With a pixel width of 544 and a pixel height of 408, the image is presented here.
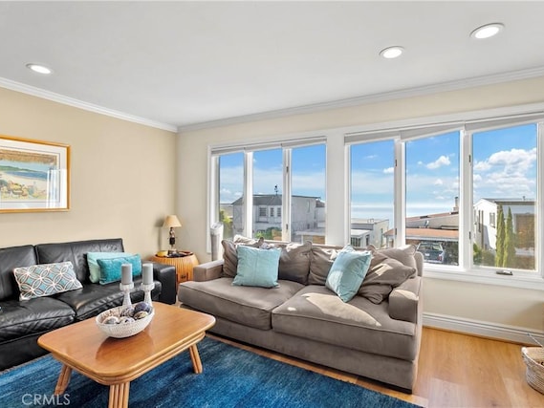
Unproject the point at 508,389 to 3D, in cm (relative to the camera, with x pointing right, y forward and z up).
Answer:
(163, 199, -128)

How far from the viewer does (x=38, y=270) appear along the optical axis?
2851 mm

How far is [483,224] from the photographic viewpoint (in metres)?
2.90

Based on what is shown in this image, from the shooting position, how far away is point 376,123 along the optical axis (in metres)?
3.30

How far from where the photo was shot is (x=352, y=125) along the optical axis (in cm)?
345

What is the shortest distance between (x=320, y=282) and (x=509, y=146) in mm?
2257

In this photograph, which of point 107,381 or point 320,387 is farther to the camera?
point 320,387

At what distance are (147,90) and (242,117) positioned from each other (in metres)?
1.33

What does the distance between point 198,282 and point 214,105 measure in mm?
2139

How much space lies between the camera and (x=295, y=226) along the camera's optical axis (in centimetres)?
392

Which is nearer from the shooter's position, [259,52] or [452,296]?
[259,52]

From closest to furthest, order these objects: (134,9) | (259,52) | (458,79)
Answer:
(134,9) < (259,52) < (458,79)

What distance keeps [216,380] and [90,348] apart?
0.87m

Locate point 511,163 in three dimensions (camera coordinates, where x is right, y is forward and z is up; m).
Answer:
(2.31, 2.77, 0.39)

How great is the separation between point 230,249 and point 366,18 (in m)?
2.53

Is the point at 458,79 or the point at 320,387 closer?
the point at 320,387

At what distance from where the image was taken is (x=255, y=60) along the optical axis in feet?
8.29

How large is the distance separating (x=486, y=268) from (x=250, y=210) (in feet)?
9.49

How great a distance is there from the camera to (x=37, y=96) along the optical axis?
10.6ft

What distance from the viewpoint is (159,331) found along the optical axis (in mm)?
2002

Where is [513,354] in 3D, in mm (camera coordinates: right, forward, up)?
(2045, 2425, -1276)

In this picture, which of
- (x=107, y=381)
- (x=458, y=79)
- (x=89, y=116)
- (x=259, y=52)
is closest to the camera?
(x=107, y=381)

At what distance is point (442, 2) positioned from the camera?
5.77ft
